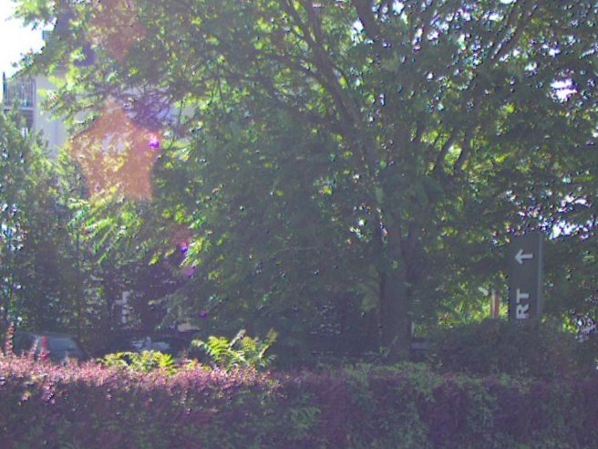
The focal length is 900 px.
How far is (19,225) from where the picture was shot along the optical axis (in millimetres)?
28208

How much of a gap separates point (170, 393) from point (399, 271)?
9.25 metres

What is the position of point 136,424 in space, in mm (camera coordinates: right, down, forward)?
(-1327, 1555, 7097)

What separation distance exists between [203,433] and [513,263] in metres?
6.66

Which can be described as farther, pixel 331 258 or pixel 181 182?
pixel 331 258

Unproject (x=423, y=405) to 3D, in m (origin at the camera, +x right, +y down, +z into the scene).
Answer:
(1.24, 1.76, 9.03)

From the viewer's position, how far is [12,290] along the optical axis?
27.0 m

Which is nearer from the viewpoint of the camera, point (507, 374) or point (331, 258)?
point (507, 374)

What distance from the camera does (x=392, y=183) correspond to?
40.6 feet

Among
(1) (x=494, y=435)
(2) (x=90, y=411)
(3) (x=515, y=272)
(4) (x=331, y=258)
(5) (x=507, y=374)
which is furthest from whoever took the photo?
(4) (x=331, y=258)

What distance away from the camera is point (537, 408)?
10054 mm

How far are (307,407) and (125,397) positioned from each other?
6.01ft

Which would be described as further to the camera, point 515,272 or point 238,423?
point 515,272

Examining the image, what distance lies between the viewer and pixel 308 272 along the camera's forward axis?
51.8 ft

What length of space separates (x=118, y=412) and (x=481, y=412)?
13.6 ft

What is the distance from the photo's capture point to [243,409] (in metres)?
7.72

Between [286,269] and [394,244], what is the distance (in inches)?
96.6

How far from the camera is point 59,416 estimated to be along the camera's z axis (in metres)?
6.85

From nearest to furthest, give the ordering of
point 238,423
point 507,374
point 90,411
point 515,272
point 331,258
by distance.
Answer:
point 90,411 < point 238,423 < point 507,374 < point 515,272 < point 331,258

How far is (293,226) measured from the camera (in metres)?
12.8

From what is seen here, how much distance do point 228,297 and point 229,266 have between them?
673 mm

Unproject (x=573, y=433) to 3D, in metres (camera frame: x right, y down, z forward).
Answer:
(3.13, 2.30, 10.38)

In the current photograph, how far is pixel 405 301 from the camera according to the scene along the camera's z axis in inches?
558
